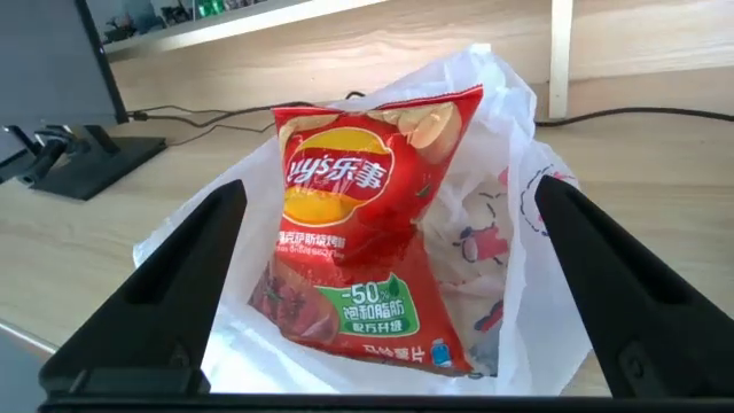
Query: How much extra depth does the spot at (296,224) have over the spot at (212,235)?
Result: Just about 4.6 inches.
Query: Say whether the spot at (38,345) is located less than 30 inches from the camera that shot this. Yes or no?
Result: yes
Query: Judging from the image, how far is the spot at (545,380) from the spot at (296,224)?
Result: About 5.9 inches, straight-line.
Query: Camera-to-spot at (579,333) range?
Result: 8.0 inches or so.
Query: Figure out whether the spot at (545,380) or the spot at (439,361) is nearer the camera.
Result: It's the spot at (545,380).
Query: Estimate the distance that separates the spot at (212,235) and the spot at (579,333).
Result: Around 7.8 inches, point to point.
